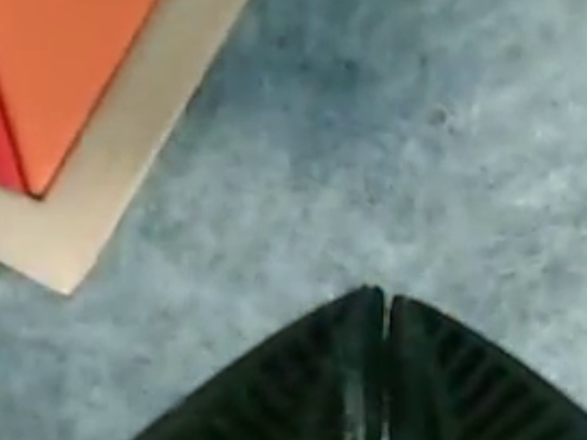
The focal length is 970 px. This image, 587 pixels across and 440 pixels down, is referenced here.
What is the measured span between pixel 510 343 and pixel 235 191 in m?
0.048

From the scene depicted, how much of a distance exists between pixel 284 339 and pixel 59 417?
0.056m

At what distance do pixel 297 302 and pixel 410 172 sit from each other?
2.6 centimetres

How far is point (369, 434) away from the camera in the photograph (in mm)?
118

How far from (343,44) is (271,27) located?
1.1 centimetres

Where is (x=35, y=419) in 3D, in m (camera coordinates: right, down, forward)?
(-0.038, 0.029, 0.158)

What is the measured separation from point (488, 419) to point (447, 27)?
62 mm

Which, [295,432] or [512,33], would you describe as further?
[512,33]

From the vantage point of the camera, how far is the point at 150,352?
15.5 centimetres

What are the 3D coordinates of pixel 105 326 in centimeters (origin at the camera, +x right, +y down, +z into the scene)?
(-2.7, 1.6, 15.4)

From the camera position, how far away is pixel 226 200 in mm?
149

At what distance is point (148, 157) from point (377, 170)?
3.4 centimetres

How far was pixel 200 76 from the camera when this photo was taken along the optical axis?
0.145 m

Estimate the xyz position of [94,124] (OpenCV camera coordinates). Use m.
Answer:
(-0.028, -0.014, 0.147)

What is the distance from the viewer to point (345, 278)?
151 mm

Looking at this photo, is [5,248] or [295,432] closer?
[295,432]

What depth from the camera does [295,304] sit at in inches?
5.98

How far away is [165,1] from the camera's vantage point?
0.143 meters

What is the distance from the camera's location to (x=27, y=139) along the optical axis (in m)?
0.142

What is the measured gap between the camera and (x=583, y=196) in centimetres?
14.4
